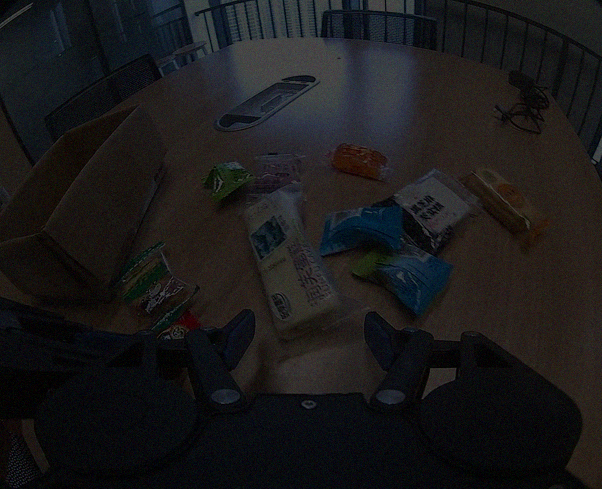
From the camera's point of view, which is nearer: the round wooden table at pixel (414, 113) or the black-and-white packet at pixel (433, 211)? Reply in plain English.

Comparing the round wooden table at pixel (414, 113) and the black-and-white packet at pixel (433, 211), the smaller distance from the camera belongs to the black-and-white packet.

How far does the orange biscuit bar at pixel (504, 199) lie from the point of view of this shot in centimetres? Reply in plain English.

Looking through the camera, the orange biscuit bar at pixel (504, 199) is about 21.2 cm away.

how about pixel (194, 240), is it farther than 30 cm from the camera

no

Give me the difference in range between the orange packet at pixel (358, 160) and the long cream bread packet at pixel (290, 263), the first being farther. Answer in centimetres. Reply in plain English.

Depth-wise, the orange packet at pixel (358, 160) exceeds the long cream bread packet at pixel (290, 263) by 8.5 cm.

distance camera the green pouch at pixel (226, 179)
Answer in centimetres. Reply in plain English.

From the viewpoint of this photo, the green pouch at pixel (226, 179) is 26.0 cm away.

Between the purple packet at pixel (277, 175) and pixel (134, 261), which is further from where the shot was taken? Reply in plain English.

As for pixel (134, 261) and the purple packet at pixel (277, 175), the farther away is the purple packet at pixel (277, 175).

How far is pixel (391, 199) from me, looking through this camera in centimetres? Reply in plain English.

The camera sees pixel (391, 199) at a depth of 22.8 cm.

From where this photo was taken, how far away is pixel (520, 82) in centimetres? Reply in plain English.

Relative to the camera, pixel (520, 82) sits at a depth of 46.7 cm.

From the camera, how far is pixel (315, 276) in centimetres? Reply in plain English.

In this image, the depth of pixel (315, 276) is roughly 17.3 cm.

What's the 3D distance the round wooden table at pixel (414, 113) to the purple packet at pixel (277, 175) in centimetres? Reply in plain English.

In the real scene, the round wooden table at pixel (414, 113) and the purple packet at pixel (277, 175) are separated by 25.8 cm, point to point.

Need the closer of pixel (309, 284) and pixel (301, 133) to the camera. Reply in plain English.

The nearer to the camera, of pixel (309, 284) and pixel (301, 133), is pixel (309, 284).

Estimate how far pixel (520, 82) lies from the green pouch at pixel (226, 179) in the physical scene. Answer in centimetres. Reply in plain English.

Straight-line distance, the green pouch at pixel (226, 179) to pixel (520, 82): 75.0 cm.

